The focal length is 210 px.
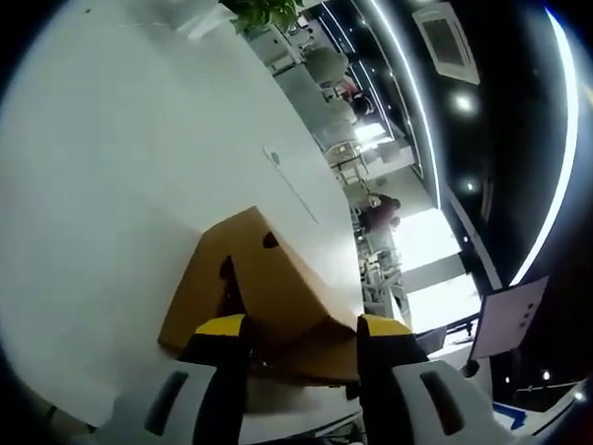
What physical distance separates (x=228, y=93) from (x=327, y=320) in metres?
0.531

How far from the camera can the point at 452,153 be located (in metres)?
3.526

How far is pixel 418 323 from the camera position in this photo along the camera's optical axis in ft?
11.530

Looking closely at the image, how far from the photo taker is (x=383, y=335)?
79 millimetres

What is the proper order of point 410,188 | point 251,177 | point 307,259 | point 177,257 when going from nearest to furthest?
point 177,257
point 251,177
point 307,259
point 410,188

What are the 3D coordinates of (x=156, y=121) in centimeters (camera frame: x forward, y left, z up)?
(22.5, 20.2, 14.6)

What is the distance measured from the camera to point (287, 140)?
2.251 ft

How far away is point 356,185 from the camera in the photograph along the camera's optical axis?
448.1cm

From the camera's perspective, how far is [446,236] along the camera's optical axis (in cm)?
433.9

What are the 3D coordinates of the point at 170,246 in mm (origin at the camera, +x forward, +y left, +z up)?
(208, 145, -26)

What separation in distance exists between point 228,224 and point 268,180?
0.261 m

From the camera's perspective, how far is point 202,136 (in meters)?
0.311

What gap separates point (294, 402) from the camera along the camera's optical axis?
0.887ft

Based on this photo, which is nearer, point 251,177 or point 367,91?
point 251,177

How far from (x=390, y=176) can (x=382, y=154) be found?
311.2cm

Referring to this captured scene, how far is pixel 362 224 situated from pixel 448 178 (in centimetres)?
299.9

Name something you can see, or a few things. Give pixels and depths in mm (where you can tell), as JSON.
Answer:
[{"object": "brown shoe box", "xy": [259, 293], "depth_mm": 128}, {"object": "white desk", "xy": [121, 185]}]

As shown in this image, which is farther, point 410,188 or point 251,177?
point 410,188
